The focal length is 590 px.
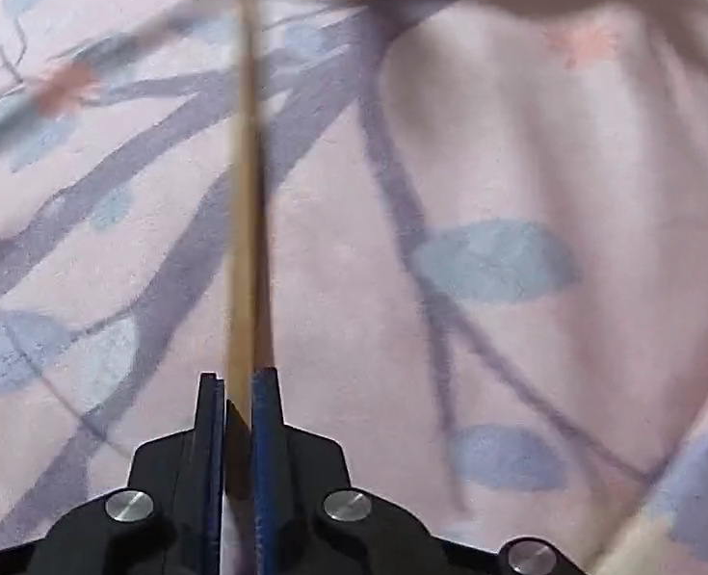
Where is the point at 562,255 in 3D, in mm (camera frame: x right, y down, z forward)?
(57, -8, 155)

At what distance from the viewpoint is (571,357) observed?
0.457 feet

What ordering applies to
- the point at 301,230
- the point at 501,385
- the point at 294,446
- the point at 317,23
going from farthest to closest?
the point at 317,23 → the point at 301,230 → the point at 501,385 → the point at 294,446

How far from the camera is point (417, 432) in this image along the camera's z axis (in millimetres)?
131

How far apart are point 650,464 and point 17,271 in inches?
7.03

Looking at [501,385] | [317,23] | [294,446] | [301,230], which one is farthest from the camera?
[317,23]

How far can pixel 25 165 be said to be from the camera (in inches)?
6.96

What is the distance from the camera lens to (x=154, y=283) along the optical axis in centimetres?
15.2

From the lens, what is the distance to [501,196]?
16.6 cm

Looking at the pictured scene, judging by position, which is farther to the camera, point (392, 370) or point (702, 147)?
point (702, 147)

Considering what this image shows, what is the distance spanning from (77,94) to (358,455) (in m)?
0.163

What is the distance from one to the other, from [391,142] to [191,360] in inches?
3.53

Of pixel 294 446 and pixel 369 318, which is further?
pixel 369 318

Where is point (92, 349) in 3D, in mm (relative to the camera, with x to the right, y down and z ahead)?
(-66, 17, 141)

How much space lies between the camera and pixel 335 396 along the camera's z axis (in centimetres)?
13.6

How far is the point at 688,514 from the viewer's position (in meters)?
0.117

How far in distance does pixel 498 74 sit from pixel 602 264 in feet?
0.266

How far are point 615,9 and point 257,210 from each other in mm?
180

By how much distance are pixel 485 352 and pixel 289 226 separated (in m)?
0.063

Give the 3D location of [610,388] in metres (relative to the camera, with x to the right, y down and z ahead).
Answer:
(0.063, 0.025, 0.135)

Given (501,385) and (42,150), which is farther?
(42,150)

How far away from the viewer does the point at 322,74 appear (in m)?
0.196

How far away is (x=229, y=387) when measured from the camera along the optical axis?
0.136m
